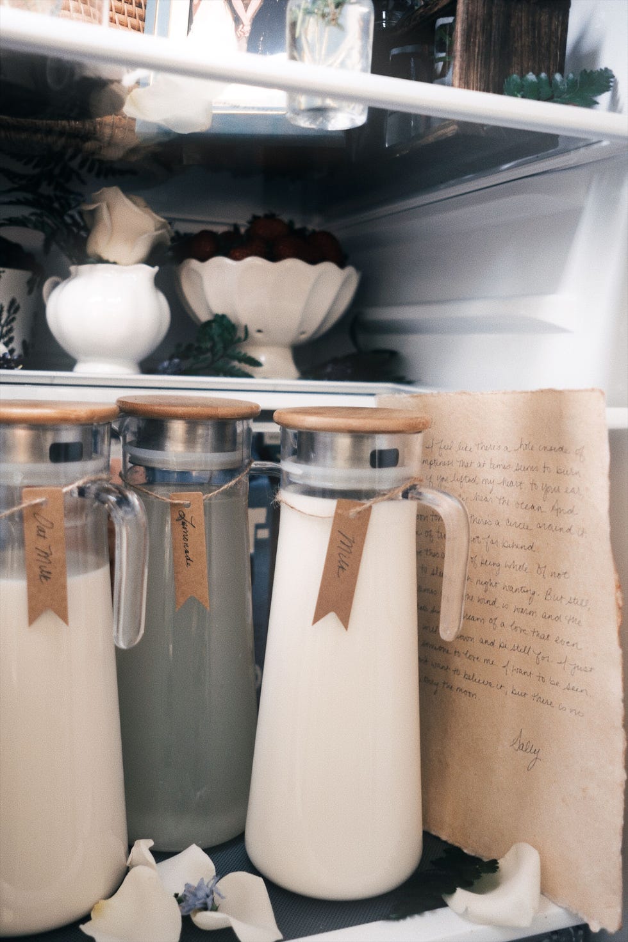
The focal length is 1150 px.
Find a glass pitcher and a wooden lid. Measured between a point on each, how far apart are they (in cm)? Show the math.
Glass pitcher: at (347, 655), depth: about 71.3 cm
Wooden lid: at (350, 419), depth: about 69.9 cm
Offset across the image: about 14.6 cm
Depth offset = 71.3 - 69.9 = 1.4 cm
Total distance = sqrt(offset across the image^2 + depth offset^2) = sqrt(14.6^2 + 1.4^2) = 14.7 cm
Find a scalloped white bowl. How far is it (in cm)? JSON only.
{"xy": [268, 302], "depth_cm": 95.7}
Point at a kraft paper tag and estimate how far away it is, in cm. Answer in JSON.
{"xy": [45, 553], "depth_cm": 66.2}
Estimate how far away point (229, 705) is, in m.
0.779
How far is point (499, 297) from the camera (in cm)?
92.5
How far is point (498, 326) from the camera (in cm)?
92.5
